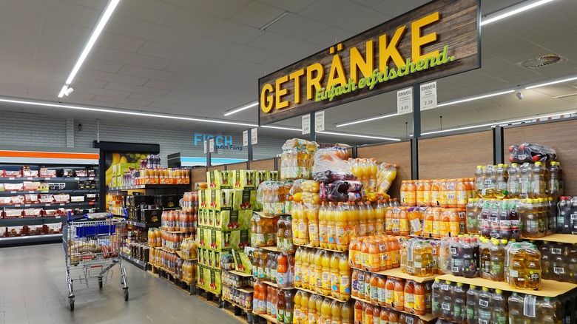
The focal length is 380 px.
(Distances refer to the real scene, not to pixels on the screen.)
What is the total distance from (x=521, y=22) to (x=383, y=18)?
7.38ft

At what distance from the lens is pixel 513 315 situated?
218 cm

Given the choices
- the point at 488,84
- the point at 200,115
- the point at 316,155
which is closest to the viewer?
the point at 316,155

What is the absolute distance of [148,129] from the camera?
15.2m

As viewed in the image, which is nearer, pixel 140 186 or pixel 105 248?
pixel 105 248

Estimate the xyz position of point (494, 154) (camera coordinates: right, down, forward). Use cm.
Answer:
(159, -6, 293)

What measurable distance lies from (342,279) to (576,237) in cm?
168

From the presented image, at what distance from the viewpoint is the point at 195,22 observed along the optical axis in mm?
6004

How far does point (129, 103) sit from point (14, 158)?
11.7 feet

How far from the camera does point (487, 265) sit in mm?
2412

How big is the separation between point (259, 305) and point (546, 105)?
39.8ft

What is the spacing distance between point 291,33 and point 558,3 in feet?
13.1

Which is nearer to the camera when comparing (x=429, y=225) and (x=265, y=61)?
(x=429, y=225)

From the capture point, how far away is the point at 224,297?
4.92 meters

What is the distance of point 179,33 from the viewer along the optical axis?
6398 mm

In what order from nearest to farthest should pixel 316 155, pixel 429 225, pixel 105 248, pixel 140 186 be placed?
pixel 429 225
pixel 316 155
pixel 105 248
pixel 140 186

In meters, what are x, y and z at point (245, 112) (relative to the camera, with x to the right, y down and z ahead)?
(-1.43, -1.68, 12.77)

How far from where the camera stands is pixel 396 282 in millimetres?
2781

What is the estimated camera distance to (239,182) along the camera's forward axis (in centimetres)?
526

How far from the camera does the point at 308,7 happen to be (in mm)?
5555

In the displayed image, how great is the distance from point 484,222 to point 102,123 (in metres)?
14.3

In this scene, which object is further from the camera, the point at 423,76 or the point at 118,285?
the point at 118,285

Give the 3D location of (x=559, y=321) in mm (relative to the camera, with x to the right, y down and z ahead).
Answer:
(1481, 871, 2072)
